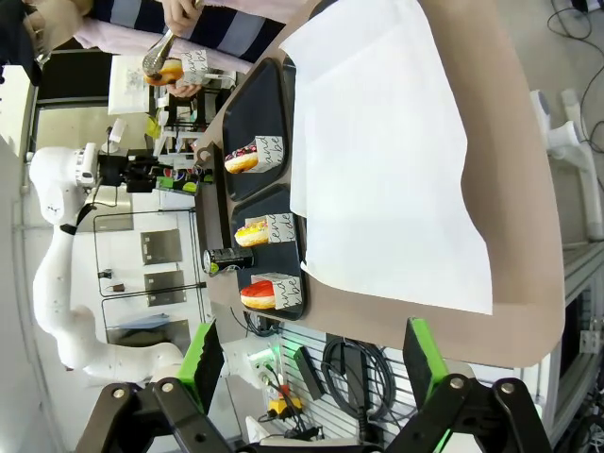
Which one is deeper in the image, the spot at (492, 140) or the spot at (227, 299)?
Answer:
The spot at (227, 299).
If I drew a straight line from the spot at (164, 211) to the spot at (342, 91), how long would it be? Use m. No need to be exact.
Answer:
Estimated: 3.95 m.
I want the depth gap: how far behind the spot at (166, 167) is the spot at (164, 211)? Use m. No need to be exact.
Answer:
That's about 3.27 m.
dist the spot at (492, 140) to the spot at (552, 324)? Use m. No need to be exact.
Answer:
It's about 0.18 m.
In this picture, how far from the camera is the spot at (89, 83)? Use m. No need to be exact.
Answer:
I'd estimate 3.13 m.
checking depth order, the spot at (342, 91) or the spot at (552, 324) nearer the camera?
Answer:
The spot at (552, 324), by the look of it.
